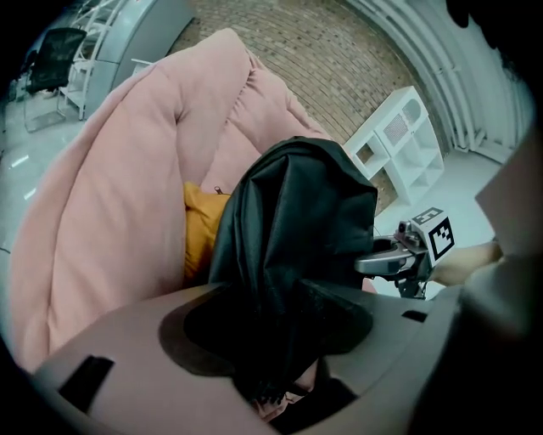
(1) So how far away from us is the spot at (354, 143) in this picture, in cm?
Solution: Roughly 85.2cm.
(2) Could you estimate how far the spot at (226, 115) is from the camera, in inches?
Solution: That's 8.6in.
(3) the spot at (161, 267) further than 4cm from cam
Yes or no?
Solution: Yes
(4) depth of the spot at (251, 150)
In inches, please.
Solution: Roughly 11.7in from the viewpoint.
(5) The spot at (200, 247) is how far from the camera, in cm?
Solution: That's 16.3cm.
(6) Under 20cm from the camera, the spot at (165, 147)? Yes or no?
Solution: Yes
